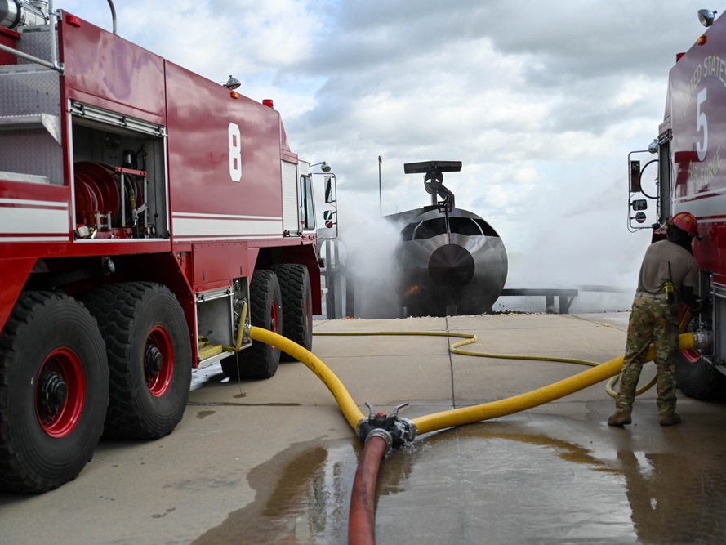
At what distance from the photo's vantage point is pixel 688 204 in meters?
7.54

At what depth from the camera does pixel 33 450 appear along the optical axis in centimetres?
489

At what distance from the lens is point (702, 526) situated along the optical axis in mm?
4340

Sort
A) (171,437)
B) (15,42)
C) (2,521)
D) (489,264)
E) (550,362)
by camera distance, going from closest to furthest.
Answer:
(2,521) → (15,42) → (171,437) → (550,362) → (489,264)

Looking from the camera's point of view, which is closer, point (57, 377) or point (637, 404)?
point (57, 377)

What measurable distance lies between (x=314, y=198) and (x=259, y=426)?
5.41 meters

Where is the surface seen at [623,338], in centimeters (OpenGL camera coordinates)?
(416, -106, -1264)

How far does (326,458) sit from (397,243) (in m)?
15.6

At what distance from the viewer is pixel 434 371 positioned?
9.96 m

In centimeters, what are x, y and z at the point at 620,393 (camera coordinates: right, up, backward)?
(219, -103, -675)

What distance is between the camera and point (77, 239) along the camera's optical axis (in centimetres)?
544

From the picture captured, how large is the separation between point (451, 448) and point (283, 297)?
4.96m

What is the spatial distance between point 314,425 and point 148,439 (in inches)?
57.1

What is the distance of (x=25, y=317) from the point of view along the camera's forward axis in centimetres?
484

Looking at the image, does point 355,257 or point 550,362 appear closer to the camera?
point 550,362

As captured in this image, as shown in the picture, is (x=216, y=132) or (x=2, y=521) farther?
(x=216, y=132)

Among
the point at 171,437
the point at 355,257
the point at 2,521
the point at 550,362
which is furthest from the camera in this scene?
the point at 355,257

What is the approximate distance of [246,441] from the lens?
21.8 ft

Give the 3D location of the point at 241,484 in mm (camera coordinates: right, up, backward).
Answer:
(-826, -1442, -5411)

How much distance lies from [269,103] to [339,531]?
22.3 feet

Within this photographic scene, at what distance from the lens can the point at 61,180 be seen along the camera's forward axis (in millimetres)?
5371

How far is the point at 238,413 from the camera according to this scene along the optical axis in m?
7.82

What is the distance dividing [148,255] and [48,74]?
1967mm
